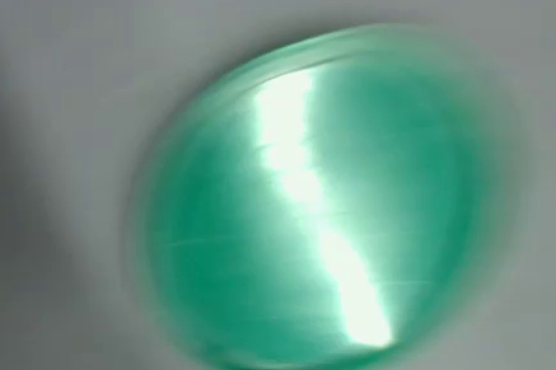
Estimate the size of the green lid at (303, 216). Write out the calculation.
True size ≈ 9.8 cm
Edges: (148, 280), (495, 137)
Apparent size = sqrt((495 - 148)^2 + (280 - 137)^2) = 375 px
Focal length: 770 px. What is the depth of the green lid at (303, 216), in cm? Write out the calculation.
Depth = focal length * true size / apparent size = 770 * 9.8 / 375 = 20.1 cm
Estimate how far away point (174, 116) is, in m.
0.189
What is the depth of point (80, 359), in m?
0.210
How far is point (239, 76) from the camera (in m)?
0.186
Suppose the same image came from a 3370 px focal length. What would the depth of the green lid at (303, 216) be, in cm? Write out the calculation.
Depth = focal length * true size / apparent size = 3370 * 9.8 / 375 = 88.1 cm
